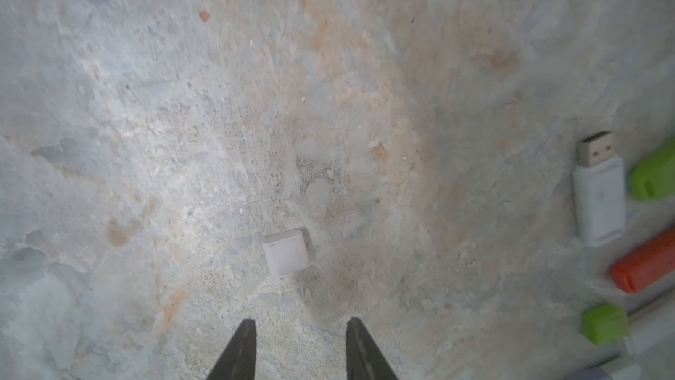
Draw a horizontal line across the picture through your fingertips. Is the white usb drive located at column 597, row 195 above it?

Yes.

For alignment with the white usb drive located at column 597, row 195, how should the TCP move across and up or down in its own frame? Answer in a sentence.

Depth aside, aligning with the white usb drive located at column 597, row 195 needs a move of 153 millimetres to the right and 23 millimetres up.

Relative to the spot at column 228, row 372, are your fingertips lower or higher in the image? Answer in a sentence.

In the image, the fingertips appear higher than the spot at column 228, row 372.

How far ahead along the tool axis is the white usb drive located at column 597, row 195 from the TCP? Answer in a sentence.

The forward distance from the fingertips along the gripper's pointing direction to the white usb drive located at column 597, row 195 is 55 millimetres.

